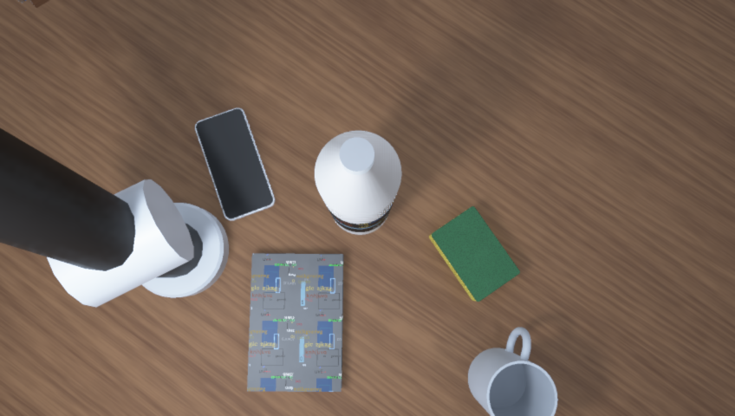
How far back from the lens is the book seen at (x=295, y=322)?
697 millimeters
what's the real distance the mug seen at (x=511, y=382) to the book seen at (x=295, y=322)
311 millimeters
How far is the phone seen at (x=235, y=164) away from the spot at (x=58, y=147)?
266 millimeters
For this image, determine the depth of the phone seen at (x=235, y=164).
741 millimeters
